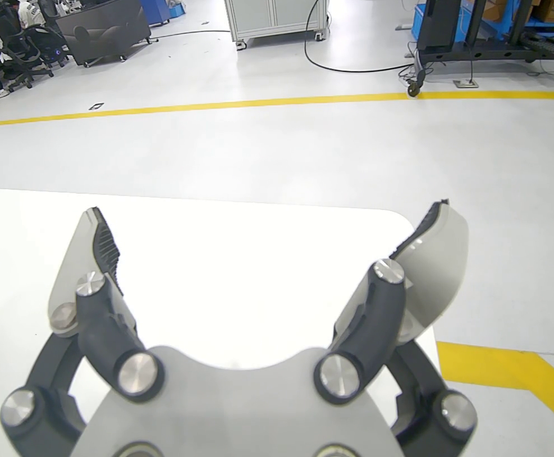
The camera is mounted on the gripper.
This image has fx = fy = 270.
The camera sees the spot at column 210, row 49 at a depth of 249.4 centimeters.
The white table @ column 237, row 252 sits 33.2 centimeters from the camera.
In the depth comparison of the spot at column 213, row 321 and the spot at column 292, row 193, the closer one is the spot at column 213, row 321.
